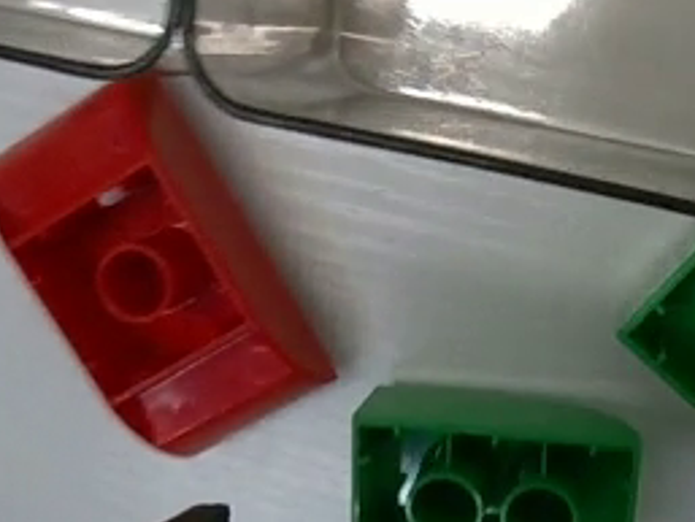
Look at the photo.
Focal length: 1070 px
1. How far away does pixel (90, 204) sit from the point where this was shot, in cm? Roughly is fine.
18 centimetres
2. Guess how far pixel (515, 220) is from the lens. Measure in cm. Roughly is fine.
18 centimetres
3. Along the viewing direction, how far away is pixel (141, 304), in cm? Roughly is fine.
18 centimetres
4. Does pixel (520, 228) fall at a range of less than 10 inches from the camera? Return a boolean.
True
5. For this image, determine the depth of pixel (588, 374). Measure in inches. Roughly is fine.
7 inches
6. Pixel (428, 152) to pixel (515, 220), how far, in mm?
19 millimetres
